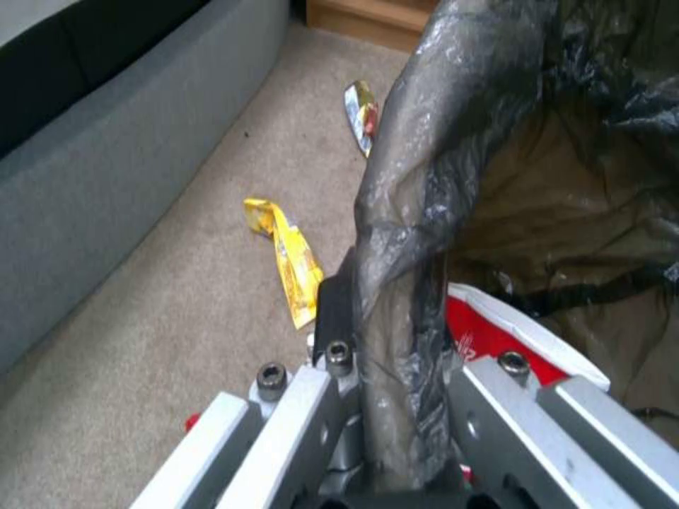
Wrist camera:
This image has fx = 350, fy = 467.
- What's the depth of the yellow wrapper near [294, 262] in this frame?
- ~20.1 inches
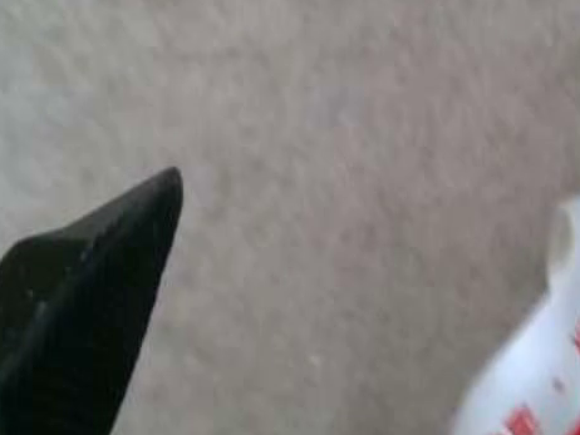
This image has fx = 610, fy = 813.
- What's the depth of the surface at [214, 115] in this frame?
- ~10.4 inches
